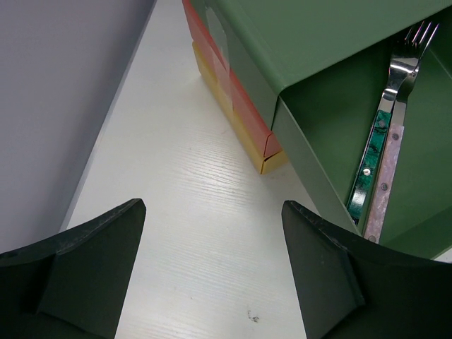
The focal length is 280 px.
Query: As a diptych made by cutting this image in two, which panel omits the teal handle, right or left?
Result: left
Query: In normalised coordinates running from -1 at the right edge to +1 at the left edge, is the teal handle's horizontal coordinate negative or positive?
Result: negative
